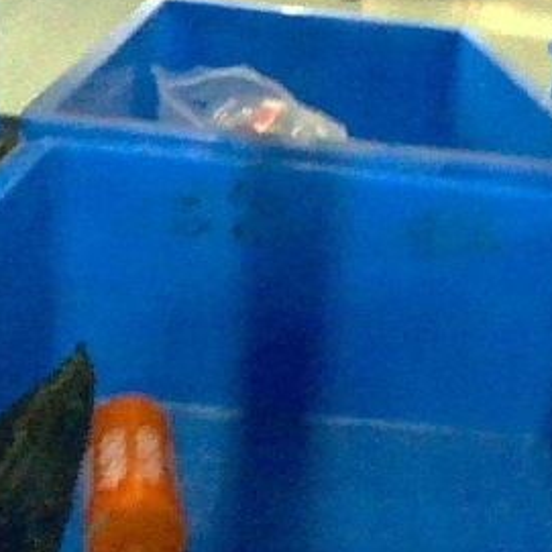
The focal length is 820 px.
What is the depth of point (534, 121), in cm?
63.3
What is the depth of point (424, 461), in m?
0.46
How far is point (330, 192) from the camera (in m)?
0.44
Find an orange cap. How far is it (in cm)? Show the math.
Location: (135, 534)
Endpoints: (92, 488), (176, 488)
Apparent size = 176 - 92 = 84 px
Physical size ≈ 3.7 cm
Depth = focal length * physical size / apparent size = 820 * 3.7 / 84 = 36.1 cm
